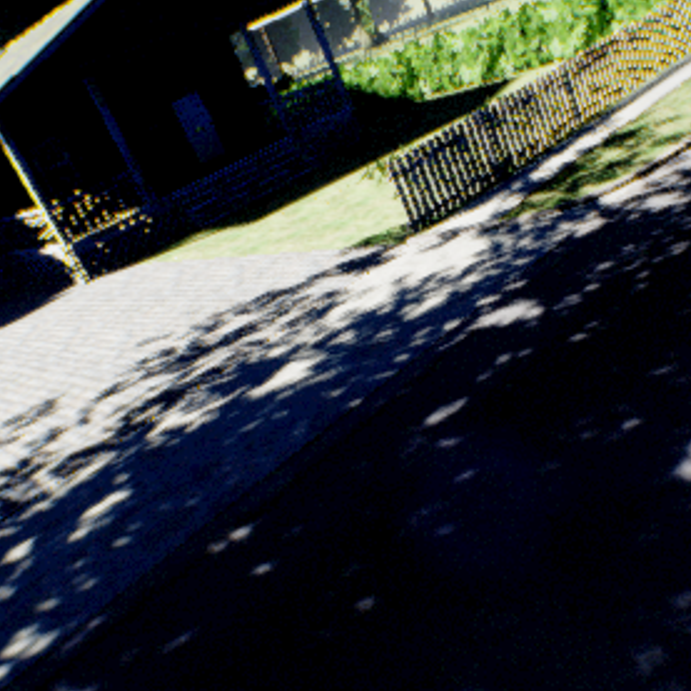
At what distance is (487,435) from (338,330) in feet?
13.2

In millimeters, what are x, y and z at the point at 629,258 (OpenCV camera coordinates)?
(3200, -980, 8558)

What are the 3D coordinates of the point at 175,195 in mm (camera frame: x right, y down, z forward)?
(-4426, -4063, 22333)

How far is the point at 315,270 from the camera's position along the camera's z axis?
1359 cm

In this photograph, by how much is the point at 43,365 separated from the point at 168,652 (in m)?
10.4

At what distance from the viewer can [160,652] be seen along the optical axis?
586 centimetres

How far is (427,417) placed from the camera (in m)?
7.26

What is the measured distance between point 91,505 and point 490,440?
4376mm

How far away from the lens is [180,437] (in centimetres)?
922

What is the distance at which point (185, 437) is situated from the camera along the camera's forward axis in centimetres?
916

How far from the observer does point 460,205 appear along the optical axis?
43.4 ft

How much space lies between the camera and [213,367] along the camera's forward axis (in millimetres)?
11145

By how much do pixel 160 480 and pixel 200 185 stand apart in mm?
15393

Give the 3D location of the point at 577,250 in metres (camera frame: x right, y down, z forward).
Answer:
(2.85, -1.16, 9.39)

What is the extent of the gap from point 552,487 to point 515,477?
0.37m

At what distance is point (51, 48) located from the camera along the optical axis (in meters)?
19.9

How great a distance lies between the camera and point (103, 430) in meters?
10.7

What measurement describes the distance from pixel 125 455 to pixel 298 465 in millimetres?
2876
